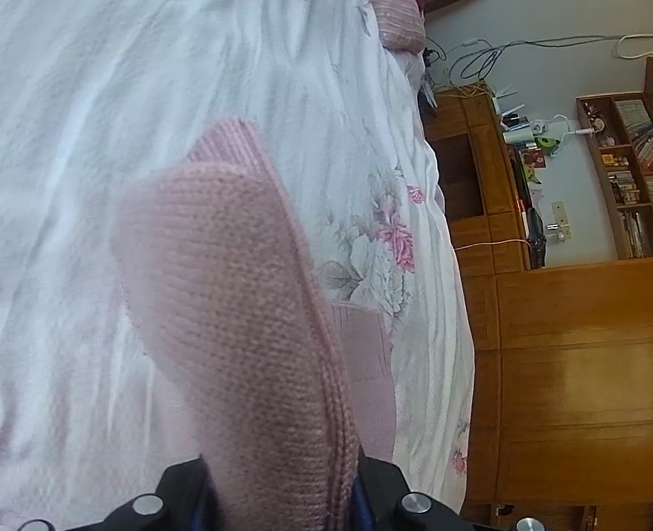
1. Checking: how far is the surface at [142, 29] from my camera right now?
The surface at [142, 29] sits about 257 millimeters away.
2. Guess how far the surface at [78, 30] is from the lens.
Depth: 208 millimeters.
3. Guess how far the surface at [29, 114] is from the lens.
It's roughly 177 millimeters from the lens.
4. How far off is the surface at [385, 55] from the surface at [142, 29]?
Roughly 723 millimeters in a straight line.
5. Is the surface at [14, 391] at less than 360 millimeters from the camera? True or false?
true
